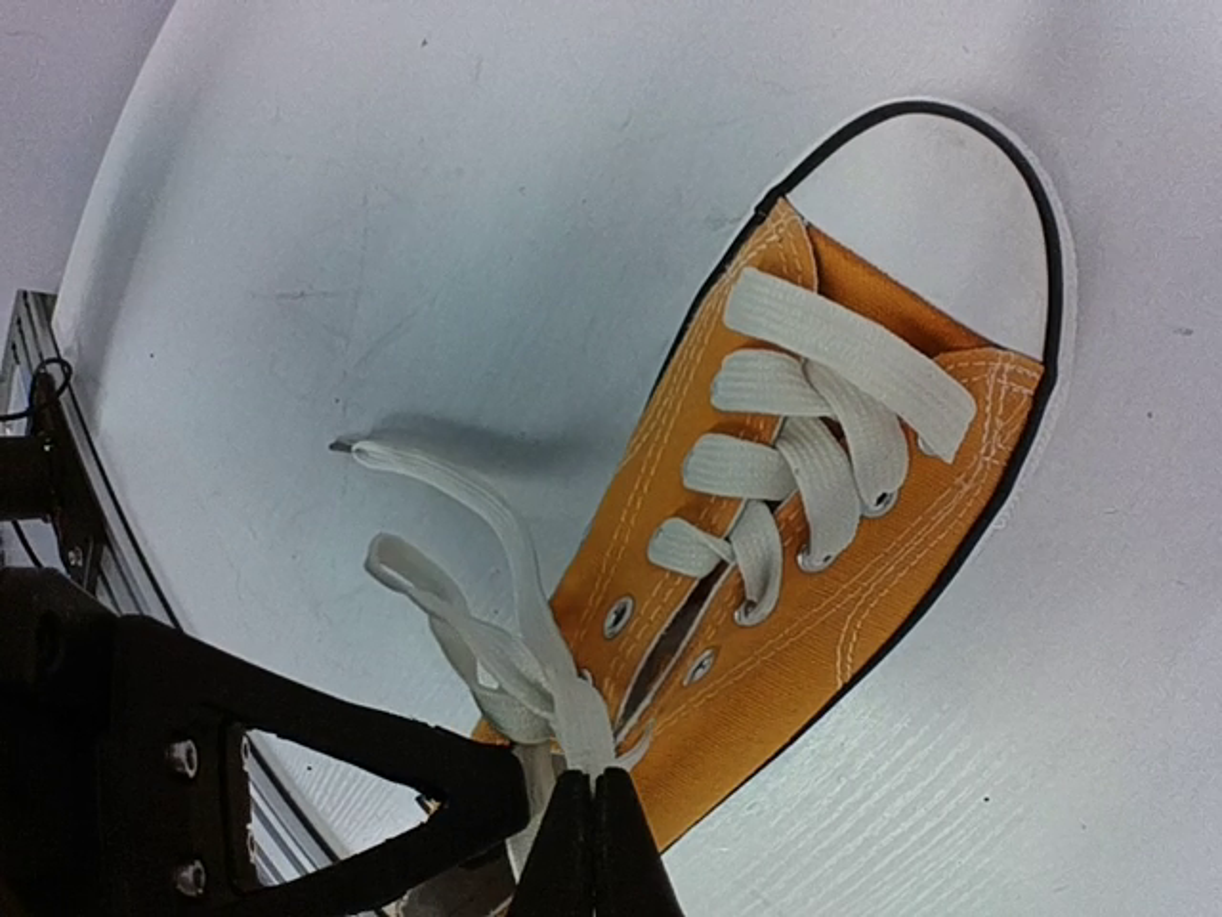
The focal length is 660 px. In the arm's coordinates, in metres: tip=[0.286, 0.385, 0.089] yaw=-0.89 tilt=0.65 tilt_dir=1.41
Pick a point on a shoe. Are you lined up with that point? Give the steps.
Shoe: pixel (860, 390)
Where the gripper would land if it went straight down: (696, 705)
Gap right in the picture: about 0.033 m
Gap up in the picture: about 0.063 m
Picture right, in the arm's axes = (cos(yaw), sin(yaw)) = (cos(-0.89), sin(-0.89)) = (0.629, -0.777)
Picture up, in the arm's axes = (-sin(yaw), cos(yaw)) = (0.777, 0.629)
Move = gap right * picture right + gap up * picture up = 0.033 * (0.629, -0.777) + 0.063 * (0.777, 0.629) = (0.070, 0.014) m
New position = tip + move = (0.286, 0.385) + (0.070, 0.014) = (0.356, 0.399) m
Length of the move = sqrt(0.070^2 + 0.014^2) = 0.071 m
Lined up (within 0.02 m)? 0.071 >= 0.02, so no
